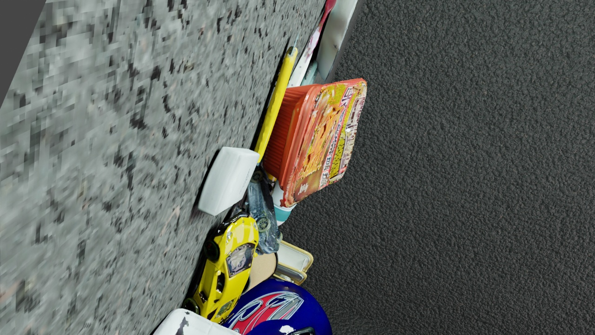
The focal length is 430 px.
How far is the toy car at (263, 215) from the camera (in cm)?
55.7
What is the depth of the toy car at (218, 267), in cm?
49.2
